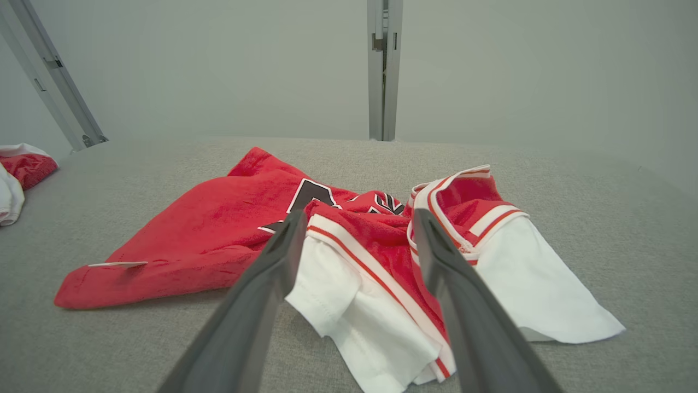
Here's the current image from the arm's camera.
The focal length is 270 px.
Q: Say which is nearer to the lens: the spot at (x=160, y=97) or the spot at (x=162, y=335).
1. the spot at (x=162, y=335) 2. the spot at (x=160, y=97)
A: 1.
Q: Of the spot at (x=64, y=336) and the spot at (x=639, y=105), is the latter farther from the camera?
1. Yes 2. No
A: 1.
Q: Estimate the camera's range to the spot at (x=359, y=269).
1. 436 millimeters 2. 203 millimeters
A: 2.
Q: does the spot at (x=50, y=143) sit further than 2000 millimeters away from the lens
1. No 2. Yes
A: 1.
Q: Work out how far the spot at (x=573, y=58) is from the camera's viewpoint.
1. 562 millimeters 2. 300 millimeters
A: 1.
